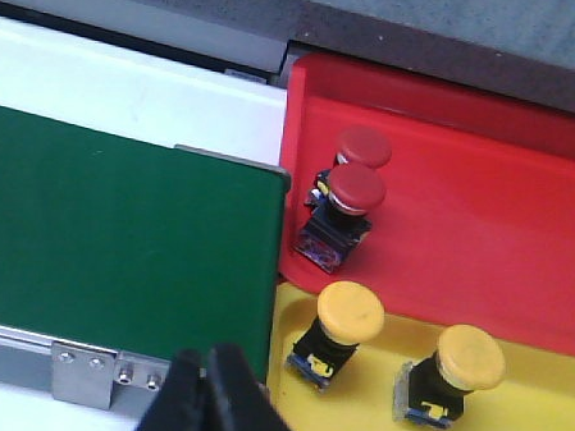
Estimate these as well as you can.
<question>In a horizontally flipped copy of this photo, which side of the yellow button @ (470, 356) would the red button @ (363, 145) be on: right or left?</question>
<answer>right</answer>
<question>Scanning the photo bottom row first and moving up, which gets encountered later, the yellow button @ (470, 356) or the red button @ (363, 145)?</question>
<answer>the red button</answer>
<question>A hand sweeping in sideways from the left side of the frame would come level with which one first, the yellow button @ (470, 356) or the red button @ (363, 145)?</question>
<answer>the red button</answer>
